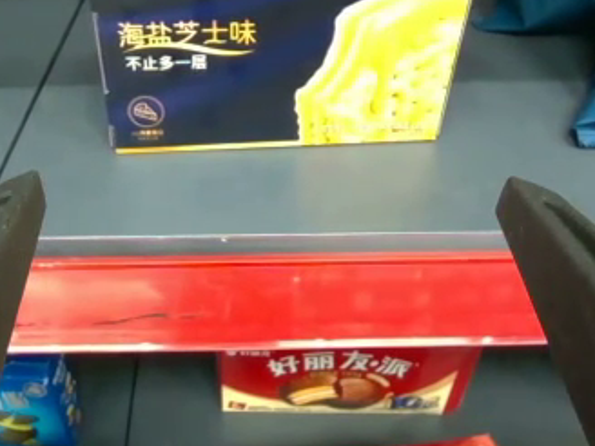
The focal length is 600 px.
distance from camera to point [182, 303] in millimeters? 239 millimetres
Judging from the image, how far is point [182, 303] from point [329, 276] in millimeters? 60 millimetres
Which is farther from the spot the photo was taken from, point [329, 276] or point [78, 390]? Point [78, 390]
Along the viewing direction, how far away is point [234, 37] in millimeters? 248 millimetres
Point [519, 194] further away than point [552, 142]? No
